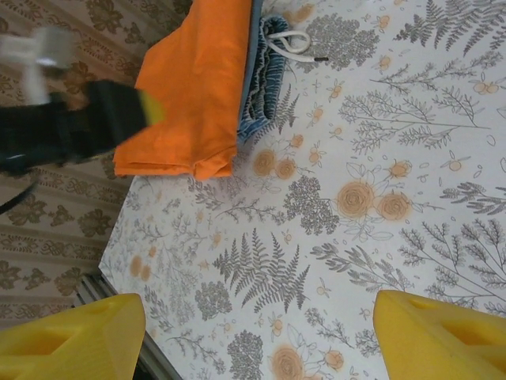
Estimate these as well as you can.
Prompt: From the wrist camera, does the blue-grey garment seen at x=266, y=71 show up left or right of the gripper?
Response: Right

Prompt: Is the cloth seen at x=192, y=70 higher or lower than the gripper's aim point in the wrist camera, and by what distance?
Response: 3.8 cm up

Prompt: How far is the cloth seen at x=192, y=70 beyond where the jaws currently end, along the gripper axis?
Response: 42.7 cm

